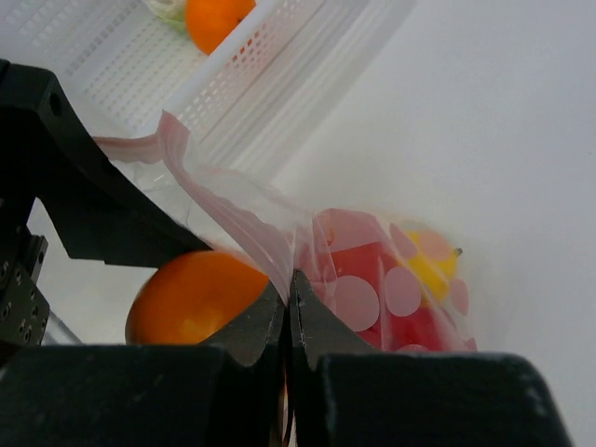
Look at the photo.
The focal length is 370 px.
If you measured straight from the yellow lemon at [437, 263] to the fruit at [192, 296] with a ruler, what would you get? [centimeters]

22.8

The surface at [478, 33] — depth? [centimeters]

37.8

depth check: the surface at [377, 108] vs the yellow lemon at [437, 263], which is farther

surface at [377, 108]

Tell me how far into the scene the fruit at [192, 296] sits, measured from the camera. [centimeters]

14.5

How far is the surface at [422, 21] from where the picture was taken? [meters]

0.394

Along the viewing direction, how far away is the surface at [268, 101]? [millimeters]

395

